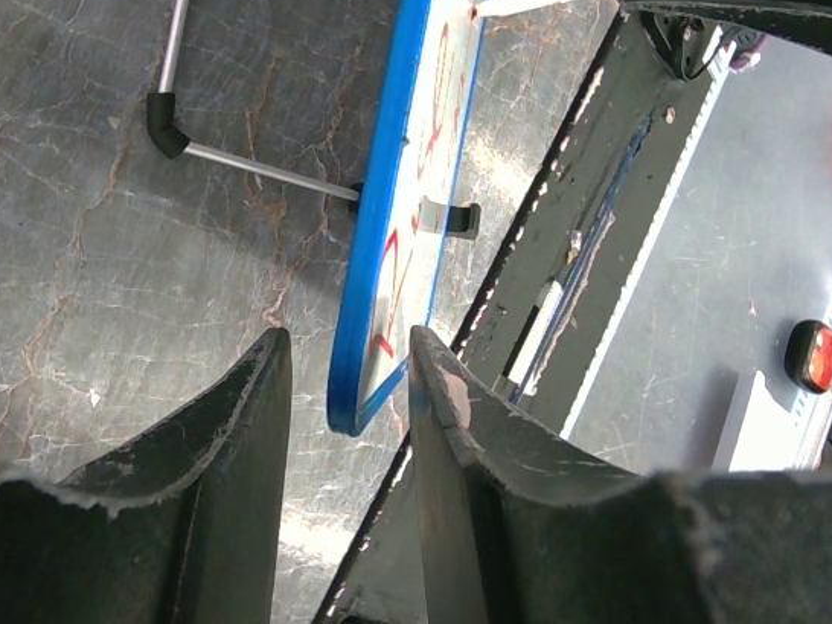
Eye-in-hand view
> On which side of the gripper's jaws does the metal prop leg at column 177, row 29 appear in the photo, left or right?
left
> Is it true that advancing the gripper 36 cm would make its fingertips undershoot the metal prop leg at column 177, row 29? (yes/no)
no
